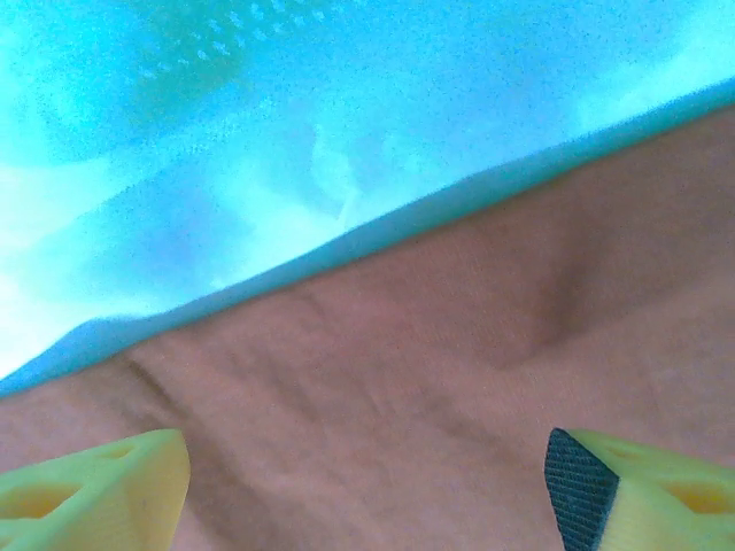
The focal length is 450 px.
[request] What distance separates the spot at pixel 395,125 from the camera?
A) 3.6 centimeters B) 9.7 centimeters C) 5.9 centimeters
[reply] B) 9.7 centimeters
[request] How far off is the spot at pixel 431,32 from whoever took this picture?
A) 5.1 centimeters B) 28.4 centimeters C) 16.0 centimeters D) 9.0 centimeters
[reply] D) 9.0 centimeters
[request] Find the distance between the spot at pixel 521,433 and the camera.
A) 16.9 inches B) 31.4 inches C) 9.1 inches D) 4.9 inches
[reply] D) 4.9 inches
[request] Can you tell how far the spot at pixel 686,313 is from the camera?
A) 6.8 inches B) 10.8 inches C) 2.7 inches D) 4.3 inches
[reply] D) 4.3 inches
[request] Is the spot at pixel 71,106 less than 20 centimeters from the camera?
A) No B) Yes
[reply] B) Yes
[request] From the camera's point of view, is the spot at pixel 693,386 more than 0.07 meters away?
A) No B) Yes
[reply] B) Yes
